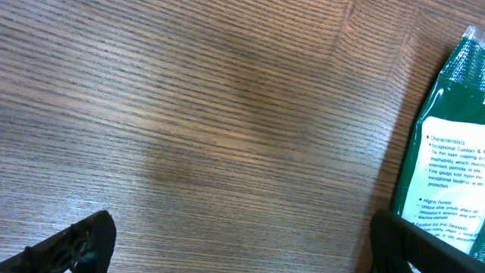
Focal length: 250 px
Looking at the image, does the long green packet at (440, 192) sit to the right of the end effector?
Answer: Yes
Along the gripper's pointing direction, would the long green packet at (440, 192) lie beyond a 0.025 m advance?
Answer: Yes
